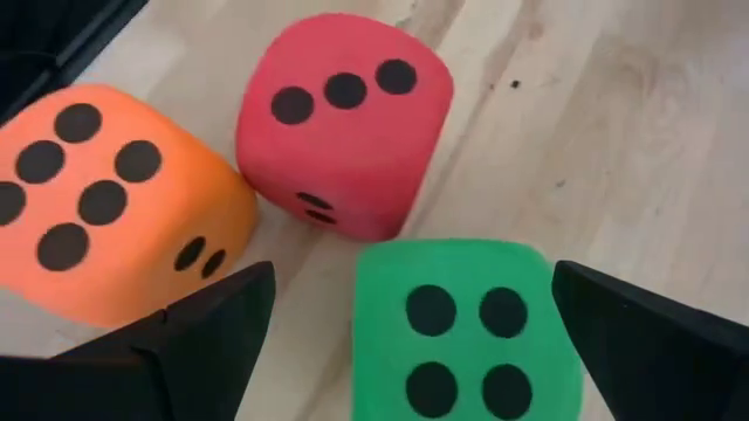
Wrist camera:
Question: In 3D, how far are the fingertips from the orange die seen at (105,200)? Reply in plain English.
Answer: Distance from the claw tips to the orange die seen at (105,200) is estimated at 4.0 in.

Question: From the jaws, how far left or right is the green die seen at (461,328)? Reply in plain English.
Answer: Compared with the fingertips, the green die seen at (461,328) sits off to the side by 0.6 in right.

Question: Where does the red die seen at (339,123) sit, left or right, with respect to the gripper? Reply in plain English.
Answer: To grasp the red die seen at (339,123), the jaws have to slide left.

